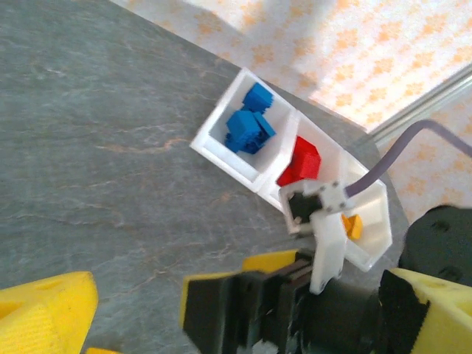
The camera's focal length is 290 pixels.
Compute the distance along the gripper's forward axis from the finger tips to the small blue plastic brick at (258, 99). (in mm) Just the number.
421
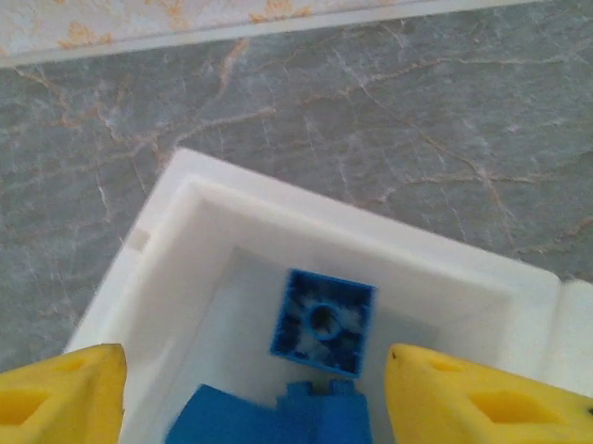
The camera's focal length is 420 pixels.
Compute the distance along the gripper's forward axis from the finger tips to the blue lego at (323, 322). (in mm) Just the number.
49
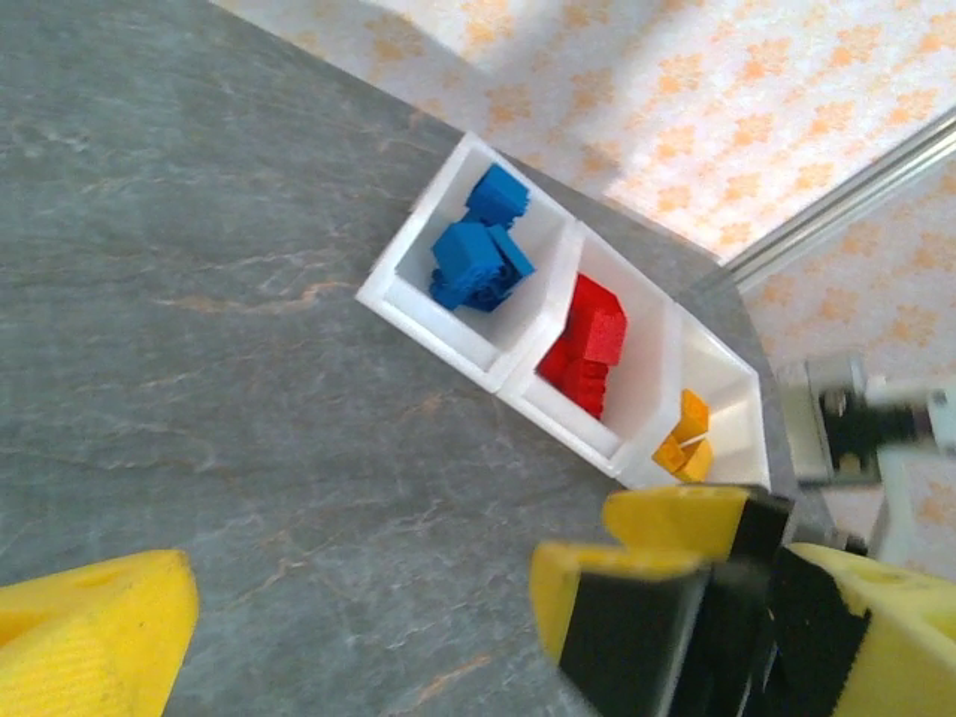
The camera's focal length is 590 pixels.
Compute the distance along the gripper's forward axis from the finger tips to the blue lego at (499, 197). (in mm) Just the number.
412
